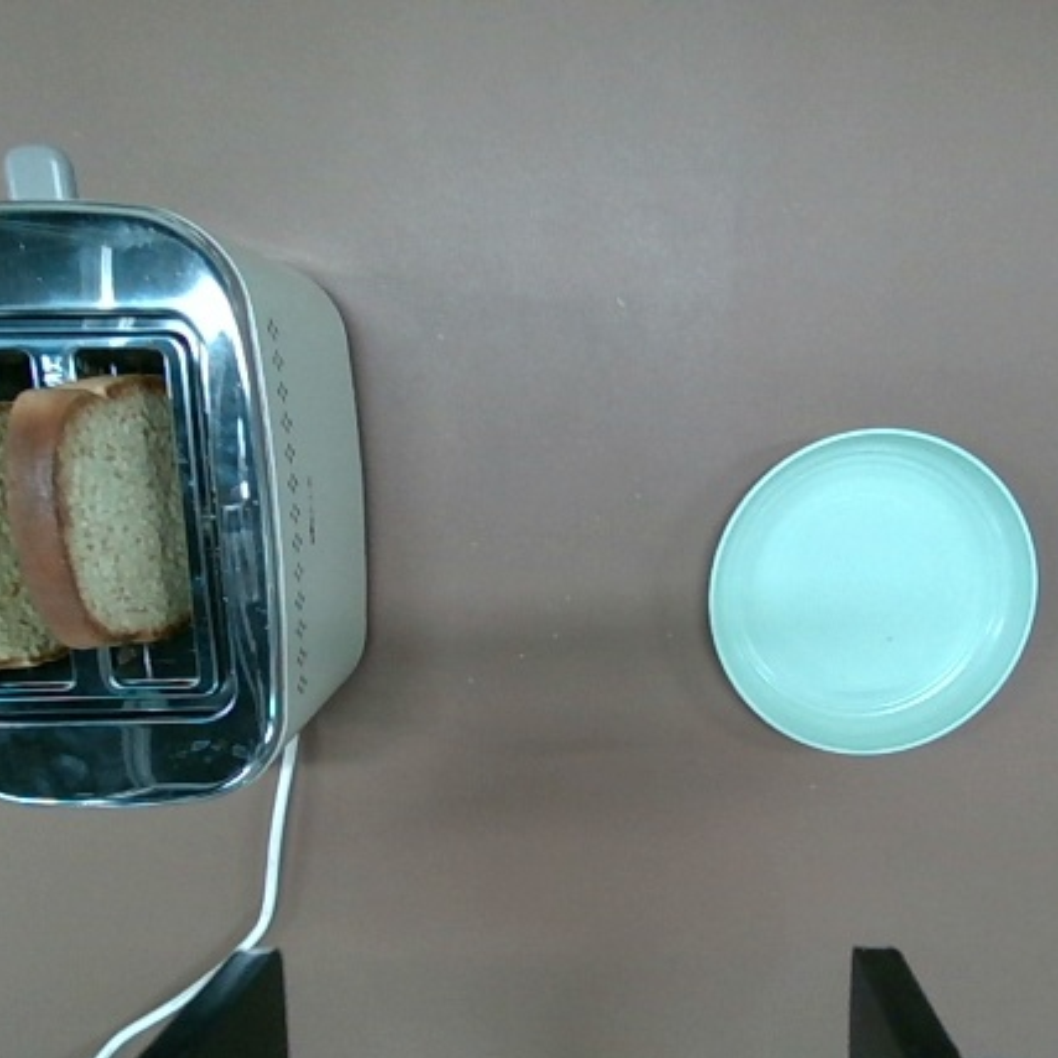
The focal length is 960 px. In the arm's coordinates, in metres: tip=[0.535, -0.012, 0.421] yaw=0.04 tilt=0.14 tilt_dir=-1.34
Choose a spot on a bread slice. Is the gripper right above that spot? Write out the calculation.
Bread slice: pixel (92, 457)
Spot straight below the gripper: (594, 548)
Offset right in the picture ≈ -0.184 m
Offset up in the picture ≈ 0.075 m
Picture right, in the arm's axes = (cos(yaw), sin(yaw)) = (cos(0.04), sin(0.04)) = (0.999, 0.040)
Picture up, in the arm's axes = (-sin(yaw), cos(yaw)) = (-0.040, 0.999)
Move = offset right · picture right + offset up · picture up = -0.184 · (0.999, 0.040) + 0.075 · (-0.040, 0.999) = (-0.187, 0.068) m
Goal = tip + move = (0.535, -0.012) + (-0.187, 0.068) = (0.348, 0.056) m
Distance to move = √((-0.187)² + 0.068²) = 0.199 m
Lined up (within 0.02 m)? 0.199 ≥ 0.02, so no
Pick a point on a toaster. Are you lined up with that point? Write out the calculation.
Toaster: pixel (43, 286)
Spot straight below the gripper: (594, 548)
Offset right in the picture ≈ -0.205 m
Offset up in the picture ≈ 0.139 m
Picture right, in the arm's axes = (cos(yaw), sin(yaw)) = (cos(0.04), sin(0.04)) = (0.999, 0.040)
Picture up, in the arm's axes = (-sin(yaw), cos(yaw)) = (-0.040, 0.999)
Move = offset right · picture right + offset up · picture up = -0.205 · (0.999, 0.040) + 0.139 · (-0.040, 0.999) = (-0.210, 0.131) m
Goal = tip + move = (0.535, -0.012) + (-0.210, 0.131) = (0.325, 0.119) m
Distance to move = √((-0.210)² + 0.131²) = 0.248 m
Lined up (within 0.02 m)? 0.248 ≥ 0.02, so no
